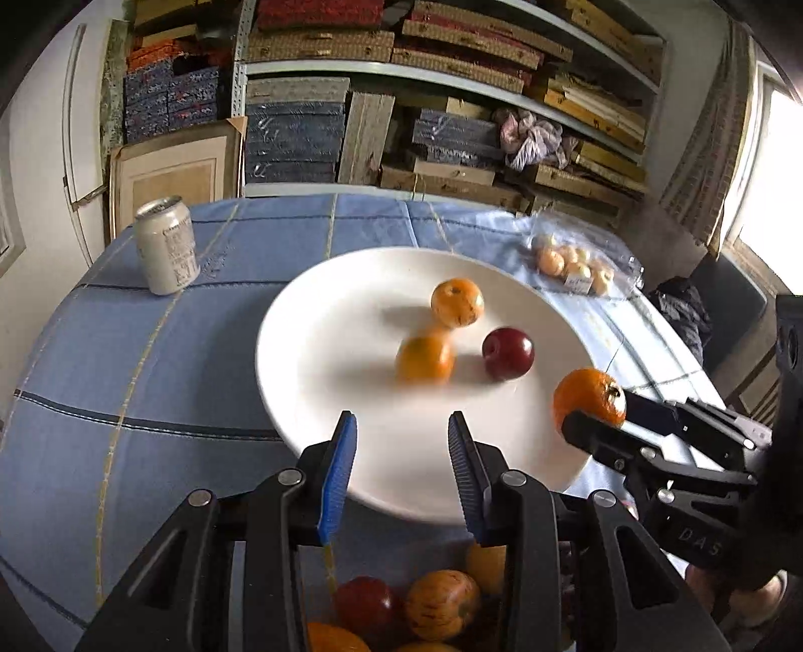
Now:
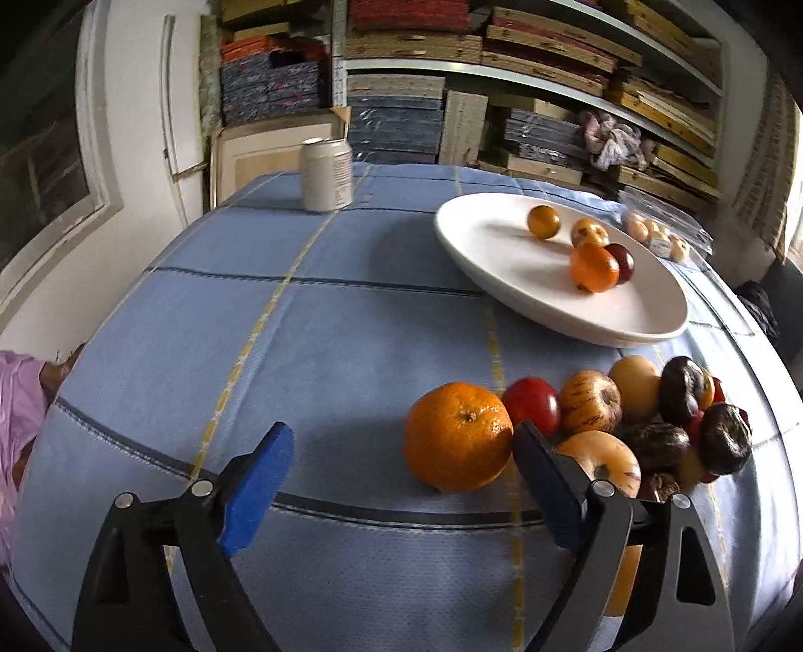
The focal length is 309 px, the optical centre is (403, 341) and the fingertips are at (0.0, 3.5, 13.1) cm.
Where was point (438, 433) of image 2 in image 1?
out of view
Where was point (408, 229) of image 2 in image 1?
[248, 317]
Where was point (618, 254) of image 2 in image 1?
[509, 341]
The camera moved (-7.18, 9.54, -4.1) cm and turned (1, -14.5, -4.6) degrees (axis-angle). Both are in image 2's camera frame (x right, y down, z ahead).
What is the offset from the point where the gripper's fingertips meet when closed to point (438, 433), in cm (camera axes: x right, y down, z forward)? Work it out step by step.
Same point in image 1: out of view, so can't triangulate
Depth by eye ≈ 10.7 cm
Right of the camera = (x − centre x) × depth / focal length = (438 − 403) × 10.7 / 309 = 1.2 cm
Down from the camera = (y − centre y) × depth / focal length = (433 − 341) × 10.7 / 309 = 3.2 cm
Offset = (right, down, depth) − fingertips = (1.2, 3.2, 10.7) − (0.0, 3.5, 13.1) = (1.2, -0.3, -2.4) cm
Between the fingers? yes
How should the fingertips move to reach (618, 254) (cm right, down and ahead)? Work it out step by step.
Same point in image 1: (509, 341)
Lens distortion: too large to triangulate
Depth by eye ≈ 22.8 cm
Right of the camera ≈ 20.0 cm
Down from the camera ≈ -8.2 cm
Offset = (right, down, depth) − fingertips = (20.0, -8.2, 22.8) − (0.0, 3.5, 13.1) = (20.0, -11.7, 9.7) cm
Between the fingers? no
